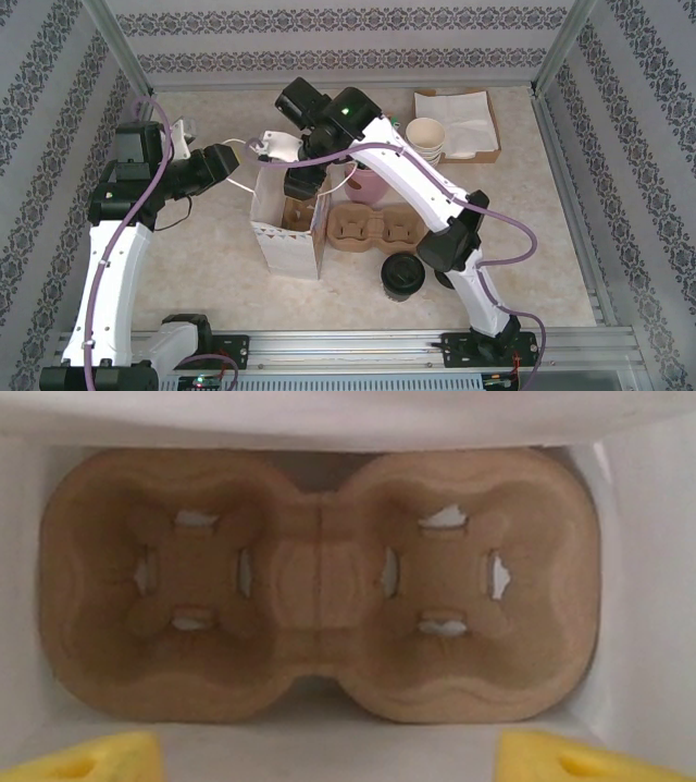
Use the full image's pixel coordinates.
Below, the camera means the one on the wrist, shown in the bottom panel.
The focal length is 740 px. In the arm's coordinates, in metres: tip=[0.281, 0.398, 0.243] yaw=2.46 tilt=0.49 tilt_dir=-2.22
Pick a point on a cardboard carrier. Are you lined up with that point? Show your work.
Cardboard carrier: pixel (321, 585)
Where the gripper would land: (332, 602)
Gap right in the image ≈ -0.004 m
Gap up in the image ≈ 0.006 m
Image right, in the arm's axes = (cos(yaw), sin(yaw)) = (cos(2.46), sin(2.46)) = (-0.777, 0.630)
Image up, in the arm's axes = (-sin(yaw), cos(yaw)) = (-0.630, -0.777)
Move = gap right × image right + gap up × image up = -0.004 × (-0.777, 0.630) + 0.006 × (-0.630, -0.777) = (-0.001, -0.007) m
Target = tip + move = (0.281, 0.398) + (-0.001, -0.007) = (0.280, 0.391) m
Distance to move = √((-0.001)² + (-0.007)²) = 0.007 m
Lined up (within 0.02 m)? 0.007 < 0.02, so yes
